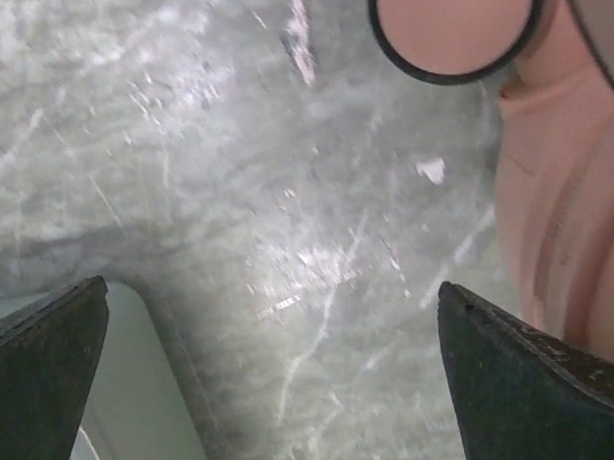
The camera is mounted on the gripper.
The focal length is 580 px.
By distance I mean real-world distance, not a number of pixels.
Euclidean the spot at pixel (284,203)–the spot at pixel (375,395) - 116 millimetres.
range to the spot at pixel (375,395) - 304 millimetres.
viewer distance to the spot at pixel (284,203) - 264 millimetres.
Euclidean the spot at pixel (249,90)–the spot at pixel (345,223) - 74 millimetres.
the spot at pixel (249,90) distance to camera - 244 millimetres.
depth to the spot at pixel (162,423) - 263 millimetres.
